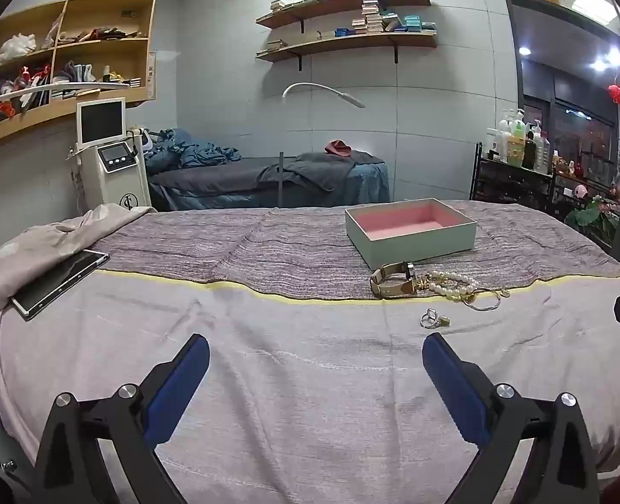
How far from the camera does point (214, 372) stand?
0.212 meters

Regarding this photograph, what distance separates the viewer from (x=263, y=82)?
5.650 feet

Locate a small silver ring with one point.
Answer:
(430,318)

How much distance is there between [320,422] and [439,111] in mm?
1585

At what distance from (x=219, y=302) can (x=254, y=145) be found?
6.357ft

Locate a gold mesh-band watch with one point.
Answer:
(390, 280)

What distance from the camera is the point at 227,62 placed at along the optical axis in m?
1.800

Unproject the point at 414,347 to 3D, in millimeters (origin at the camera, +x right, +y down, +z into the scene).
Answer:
(101, 92, 229)

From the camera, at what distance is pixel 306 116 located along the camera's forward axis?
65.98 inches

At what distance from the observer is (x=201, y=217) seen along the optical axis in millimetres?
646

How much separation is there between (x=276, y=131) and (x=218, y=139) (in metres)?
0.677

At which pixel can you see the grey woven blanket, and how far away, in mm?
(250, 248), 466 mm

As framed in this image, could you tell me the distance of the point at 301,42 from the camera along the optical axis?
4.700 ft

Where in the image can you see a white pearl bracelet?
(452, 285)

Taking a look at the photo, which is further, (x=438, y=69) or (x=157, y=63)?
(x=157, y=63)

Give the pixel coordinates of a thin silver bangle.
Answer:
[485,302]

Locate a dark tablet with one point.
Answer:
(59, 282)

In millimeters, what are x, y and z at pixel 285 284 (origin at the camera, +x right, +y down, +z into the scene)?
(-33, 45, 363)

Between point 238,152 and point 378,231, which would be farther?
point 238,152

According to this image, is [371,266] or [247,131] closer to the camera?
[371,266]

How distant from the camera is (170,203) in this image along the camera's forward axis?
157.3cm

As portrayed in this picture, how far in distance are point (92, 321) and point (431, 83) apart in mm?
1712

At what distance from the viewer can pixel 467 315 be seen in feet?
0.843
